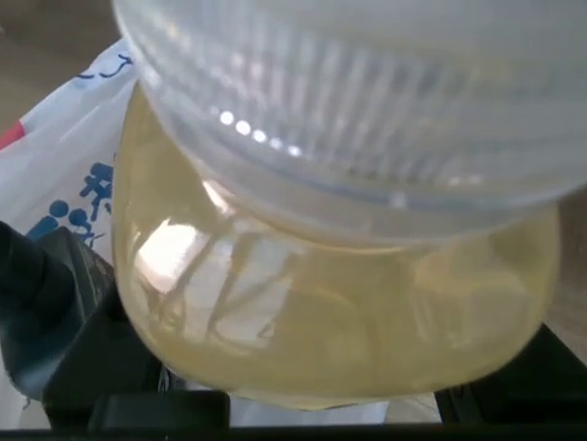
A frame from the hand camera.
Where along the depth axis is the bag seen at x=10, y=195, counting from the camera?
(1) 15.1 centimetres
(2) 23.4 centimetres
1
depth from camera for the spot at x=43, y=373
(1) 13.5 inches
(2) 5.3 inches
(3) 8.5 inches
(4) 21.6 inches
2
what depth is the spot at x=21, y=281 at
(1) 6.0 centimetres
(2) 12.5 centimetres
2
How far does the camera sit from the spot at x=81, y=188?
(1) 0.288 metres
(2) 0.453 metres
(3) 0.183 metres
3
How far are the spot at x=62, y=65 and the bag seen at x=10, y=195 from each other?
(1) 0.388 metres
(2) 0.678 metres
1
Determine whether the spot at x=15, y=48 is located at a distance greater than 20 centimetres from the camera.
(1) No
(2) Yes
2
